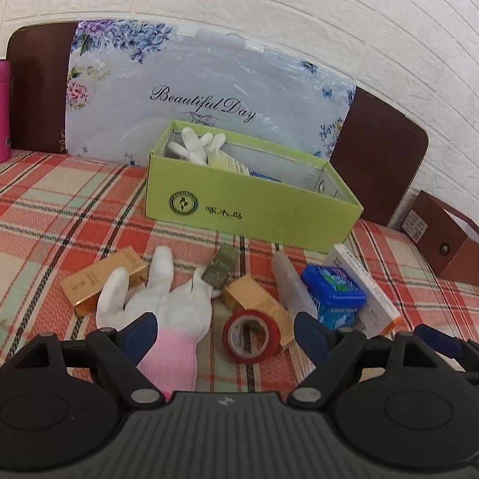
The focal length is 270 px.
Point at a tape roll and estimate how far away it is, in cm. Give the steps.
Position in the image: (232, 338)
Edges: (223, 345), (278, 326)
Span in pixels = √((278 - 223)² + (345 - 326)²) = 58 px
Real span ≈ 4.9 cm
Distance = focal length × real span / span in pixels = 270 × 4.9 / 58 = 22.8 cm
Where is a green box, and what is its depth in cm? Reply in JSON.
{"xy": [187, 193], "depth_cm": 31.5}
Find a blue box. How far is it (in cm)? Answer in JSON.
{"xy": [338, 298], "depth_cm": 22.7}
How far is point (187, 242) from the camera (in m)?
0.323
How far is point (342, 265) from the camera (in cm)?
28.0
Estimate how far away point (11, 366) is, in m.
0.060
